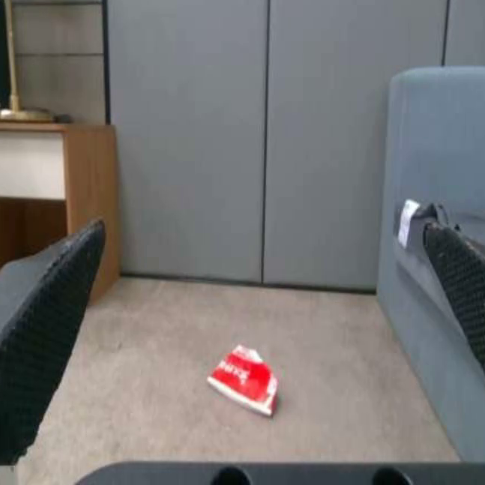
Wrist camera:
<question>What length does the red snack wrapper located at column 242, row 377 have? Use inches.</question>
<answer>around 5.8 inches</answer>
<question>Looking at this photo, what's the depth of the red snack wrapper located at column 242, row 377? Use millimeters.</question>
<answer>around 801 millimeters</answer>
